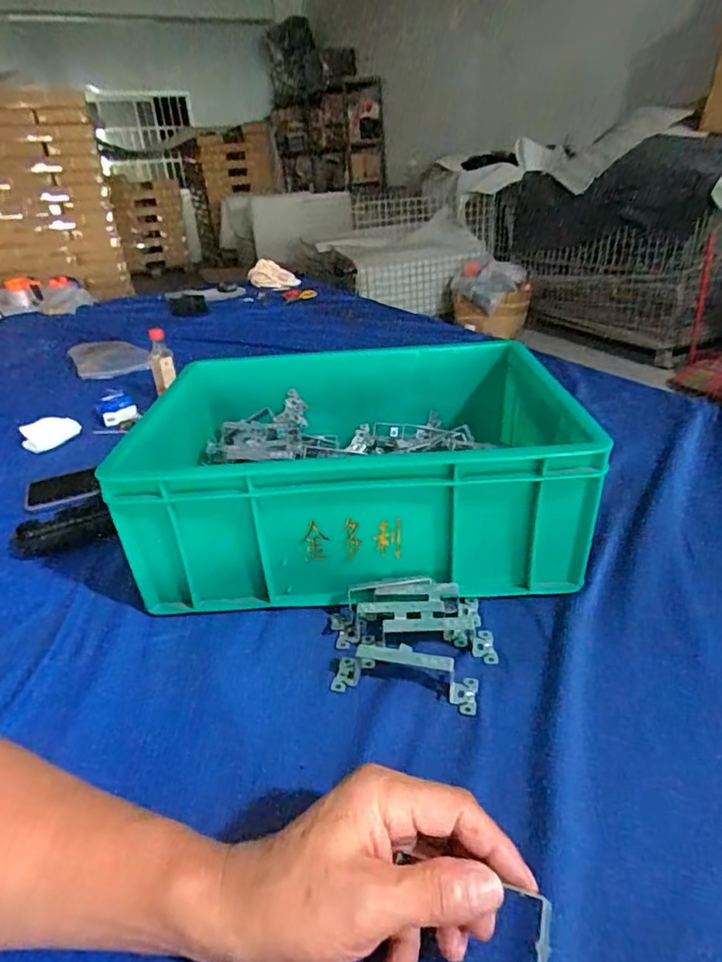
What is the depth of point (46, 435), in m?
0.809
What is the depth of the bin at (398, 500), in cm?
58.0
